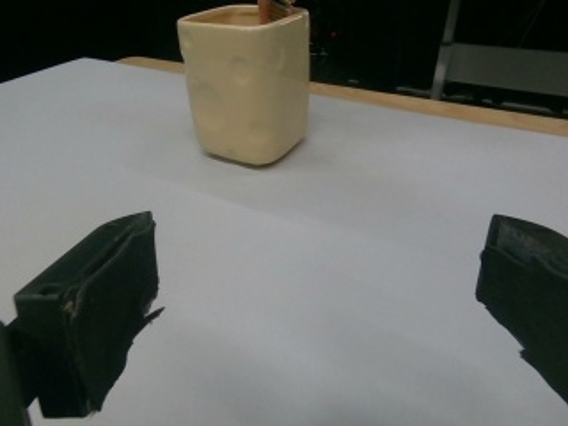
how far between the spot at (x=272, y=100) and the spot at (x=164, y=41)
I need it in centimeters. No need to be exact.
The distance is about 142 centimeters.
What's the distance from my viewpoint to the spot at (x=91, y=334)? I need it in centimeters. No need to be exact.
The spot at (x=91, y=334) sits about 6 centimeters away.
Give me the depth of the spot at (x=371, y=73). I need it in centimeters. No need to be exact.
Approximately 176 centimeters.
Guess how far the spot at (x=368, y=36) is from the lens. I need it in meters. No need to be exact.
I'd estimate 1.69 meters.
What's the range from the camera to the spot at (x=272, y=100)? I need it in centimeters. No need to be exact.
Maybe 29 centimeters.
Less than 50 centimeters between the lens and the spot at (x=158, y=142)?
Yes
